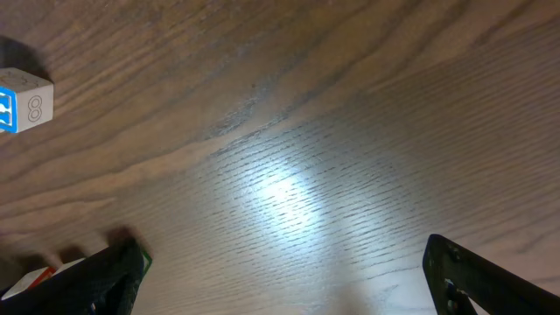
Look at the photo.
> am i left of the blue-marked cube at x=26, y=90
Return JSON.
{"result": false}
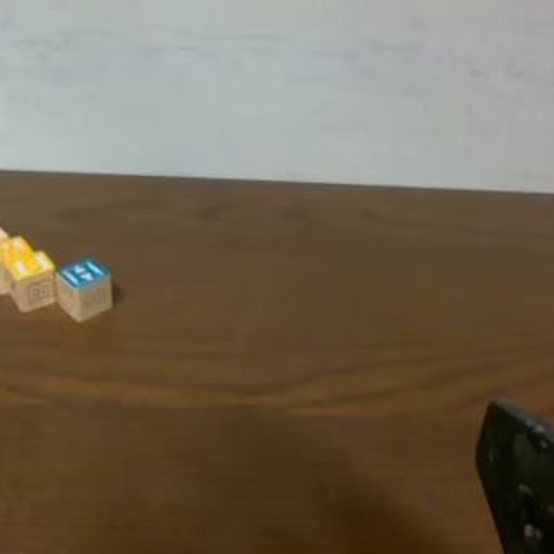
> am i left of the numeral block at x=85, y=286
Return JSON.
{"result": false}
